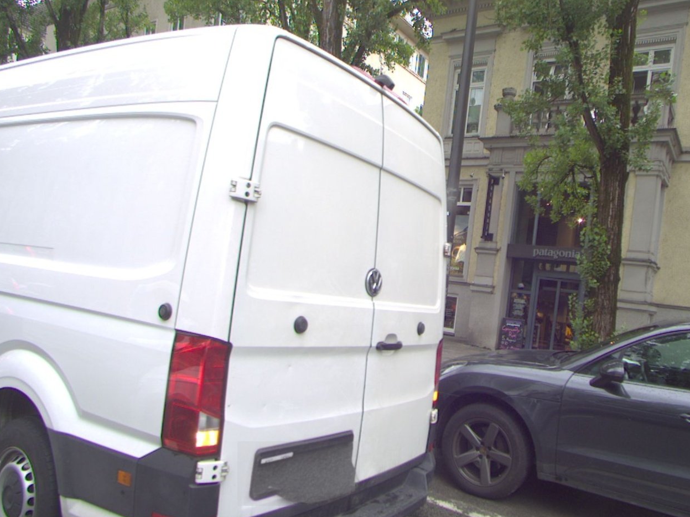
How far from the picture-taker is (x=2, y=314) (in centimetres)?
288

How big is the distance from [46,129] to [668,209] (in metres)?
14.4

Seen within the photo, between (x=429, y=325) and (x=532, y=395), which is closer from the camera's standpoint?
(x=429, y=325)

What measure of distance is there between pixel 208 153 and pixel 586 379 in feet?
10.0

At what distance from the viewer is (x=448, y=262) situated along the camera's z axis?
3.44 metres

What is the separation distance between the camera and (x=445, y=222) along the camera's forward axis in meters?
3.38

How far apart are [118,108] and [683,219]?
565 inches

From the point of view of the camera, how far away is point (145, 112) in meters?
2.52

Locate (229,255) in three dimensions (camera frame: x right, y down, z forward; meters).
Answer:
(-0.42, -0.01, 2.12)

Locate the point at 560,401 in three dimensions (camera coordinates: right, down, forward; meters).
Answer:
(1.59, 1.01, 3.81)

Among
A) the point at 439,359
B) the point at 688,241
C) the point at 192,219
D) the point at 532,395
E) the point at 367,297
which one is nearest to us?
the point at 192,219

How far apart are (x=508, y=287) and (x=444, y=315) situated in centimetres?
1192

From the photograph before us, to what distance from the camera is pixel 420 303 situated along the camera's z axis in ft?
10.2

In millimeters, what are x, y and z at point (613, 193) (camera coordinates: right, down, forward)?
(4248, -999, 8266)

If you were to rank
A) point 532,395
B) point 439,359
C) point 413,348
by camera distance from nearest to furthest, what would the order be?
1. point 413,348
2. point 439,359
3. point 532,395

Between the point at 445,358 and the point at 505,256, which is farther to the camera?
the point at 505,256

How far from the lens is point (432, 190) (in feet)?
10.5

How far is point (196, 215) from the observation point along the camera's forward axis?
2.24 metres

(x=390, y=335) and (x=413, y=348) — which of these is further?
(x=413, y=348)

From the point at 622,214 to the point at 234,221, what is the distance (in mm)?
7820

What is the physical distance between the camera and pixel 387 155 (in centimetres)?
283

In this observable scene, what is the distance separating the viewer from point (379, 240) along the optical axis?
2.77 m

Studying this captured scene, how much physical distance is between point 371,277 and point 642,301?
11591mm
